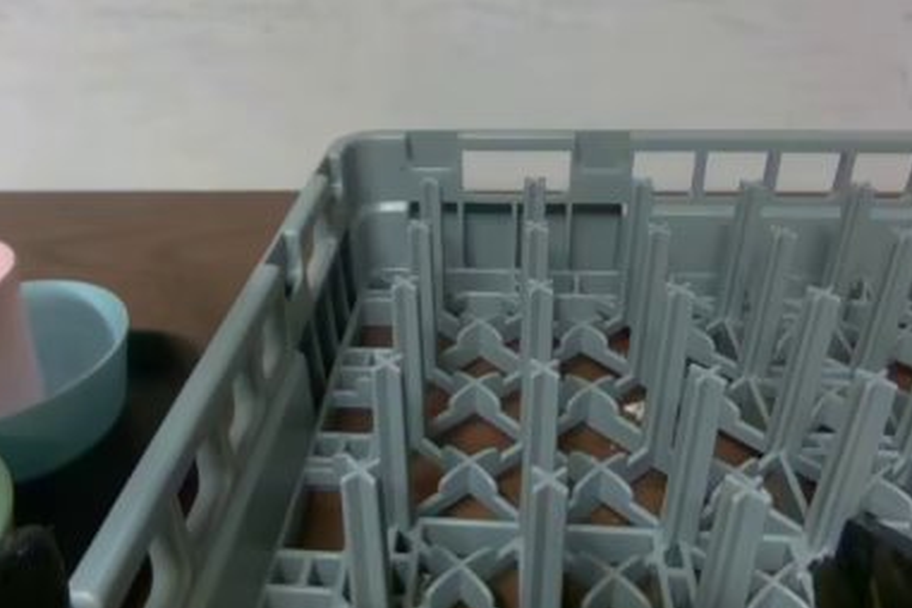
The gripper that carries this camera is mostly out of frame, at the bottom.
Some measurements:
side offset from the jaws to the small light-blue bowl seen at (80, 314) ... 18.2 centimetres to the left.
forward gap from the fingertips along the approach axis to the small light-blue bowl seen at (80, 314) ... 28.6 centimetres.
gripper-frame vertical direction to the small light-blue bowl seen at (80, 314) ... Down.
